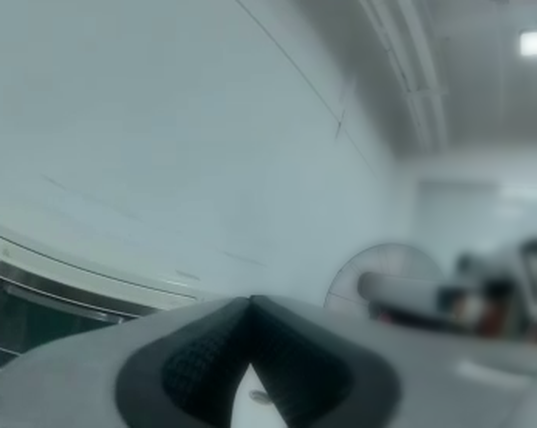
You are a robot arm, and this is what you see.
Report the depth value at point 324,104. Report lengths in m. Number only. 1.42
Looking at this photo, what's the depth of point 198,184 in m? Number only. 0.89
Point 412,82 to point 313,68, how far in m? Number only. 0.95
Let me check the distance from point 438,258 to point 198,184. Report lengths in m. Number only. 2.29
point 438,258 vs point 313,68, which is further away point 438,258
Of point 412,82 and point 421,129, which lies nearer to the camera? point 412,82
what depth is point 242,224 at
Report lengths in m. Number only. 1.07
